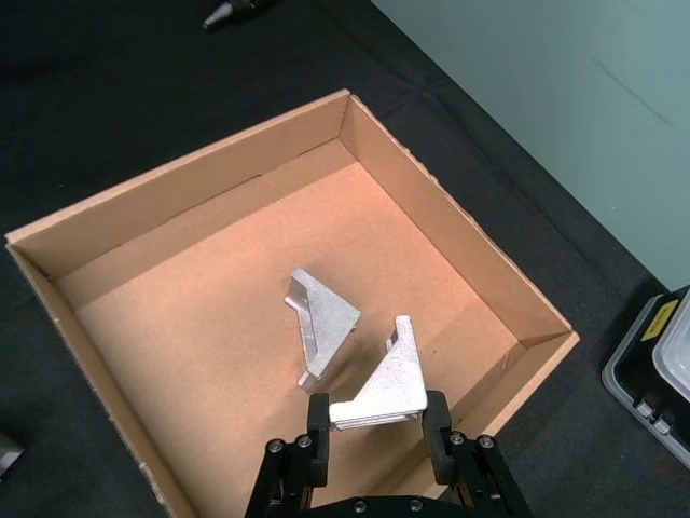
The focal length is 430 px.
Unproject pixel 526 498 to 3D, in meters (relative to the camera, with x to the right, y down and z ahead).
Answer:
(0.096, 0.125, 0.222)

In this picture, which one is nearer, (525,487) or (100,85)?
(525,487)

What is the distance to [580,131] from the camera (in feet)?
1.877

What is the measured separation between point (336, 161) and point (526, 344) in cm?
16.9

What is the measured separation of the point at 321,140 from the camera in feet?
0.945

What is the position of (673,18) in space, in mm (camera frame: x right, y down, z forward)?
(343, -251, 440)

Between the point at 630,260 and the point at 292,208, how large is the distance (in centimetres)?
25.0

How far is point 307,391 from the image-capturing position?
0.219 m

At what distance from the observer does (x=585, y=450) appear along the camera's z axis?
240 mm

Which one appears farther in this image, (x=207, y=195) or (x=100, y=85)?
(x=100, y=85)

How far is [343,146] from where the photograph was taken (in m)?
0.298

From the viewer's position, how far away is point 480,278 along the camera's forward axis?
0.260 metres

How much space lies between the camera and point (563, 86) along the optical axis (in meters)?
0.561

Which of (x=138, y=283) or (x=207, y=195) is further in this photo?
(x=207, y=195)

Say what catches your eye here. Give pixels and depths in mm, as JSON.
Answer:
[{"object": "box", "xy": [453, 248], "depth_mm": 265}]

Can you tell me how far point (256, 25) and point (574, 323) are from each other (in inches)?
12.76

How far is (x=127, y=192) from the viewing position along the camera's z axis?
0.206 m

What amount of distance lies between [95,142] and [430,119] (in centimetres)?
23.5
